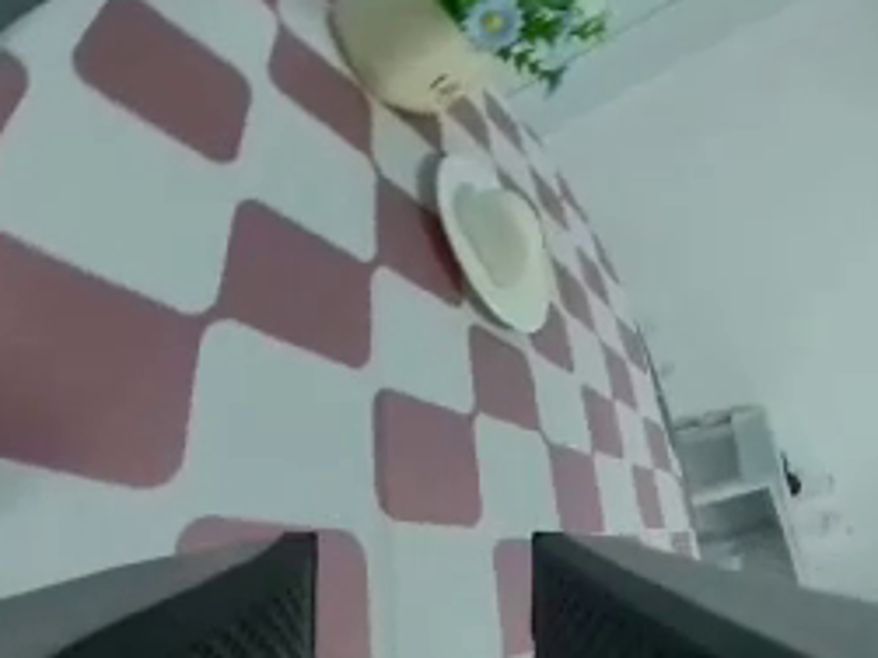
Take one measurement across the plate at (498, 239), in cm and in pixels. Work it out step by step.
Actual size ≈ 16.0 cm
Edges: (457, 154), (537, 329)
Size in the image = √((537 - 457)² + (329 - 154)²) = 192 px
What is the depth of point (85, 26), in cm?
18.8
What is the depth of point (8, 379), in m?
0.127
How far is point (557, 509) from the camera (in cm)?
35.3
